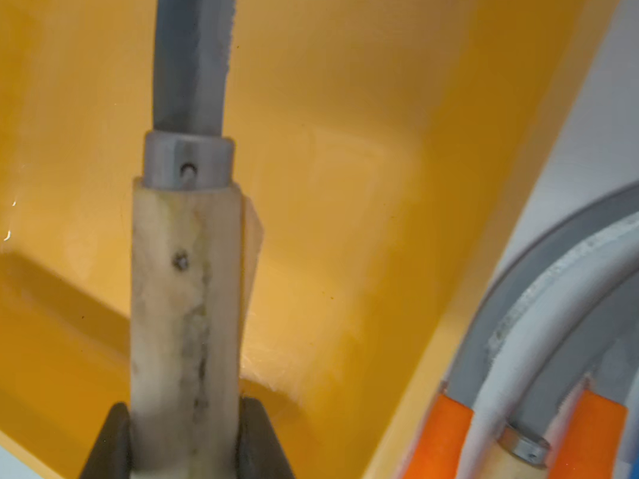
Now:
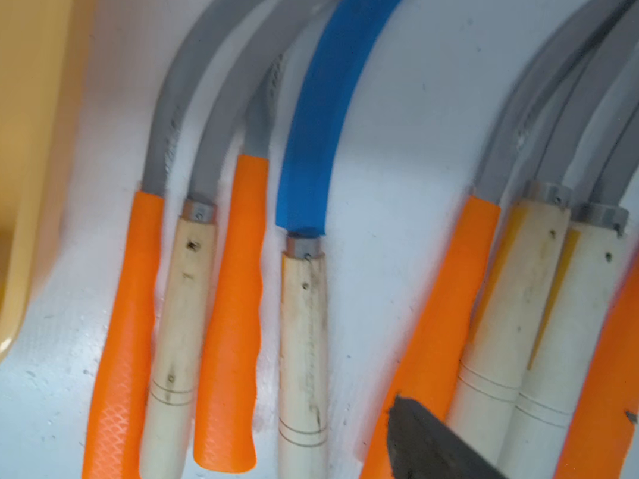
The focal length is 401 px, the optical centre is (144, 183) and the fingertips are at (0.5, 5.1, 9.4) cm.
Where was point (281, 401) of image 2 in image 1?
out of view
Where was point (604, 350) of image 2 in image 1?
out of view
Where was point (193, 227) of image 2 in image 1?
[522, 467]
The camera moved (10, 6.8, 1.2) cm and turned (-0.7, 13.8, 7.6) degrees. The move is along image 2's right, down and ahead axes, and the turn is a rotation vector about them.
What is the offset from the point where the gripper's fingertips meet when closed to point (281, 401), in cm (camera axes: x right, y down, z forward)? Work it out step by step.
Same point in image 1: out of view, so can't triangulate
Depth ~ 18.9 cm
Right of the camera ~ 6.4 cm
Down from the camera ~ 9.6 cm
Offset = (right, down, depth) - fingertips = (6.4, 9.6, 18.9) - (0.5, 5.1, 9.4) = (5.9, 4.5, 9.5) cm
Would closing now pinch that exact spot? no
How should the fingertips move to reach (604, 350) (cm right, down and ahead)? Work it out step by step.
Same point in image 1: out of view, so can't triangulate
Depth ~ 17.9 cm
Right of the camera ~ 20.6 cm
Down from the camera ~ 7.0 cm
Offset = (right, down, depth) - fingertips = (20.6, 7.0, 17.9) - (0.5, 5.1, 9.4) = (20.1, 1.9, 8.5) cm
Would closing now pinch that exact spot? no
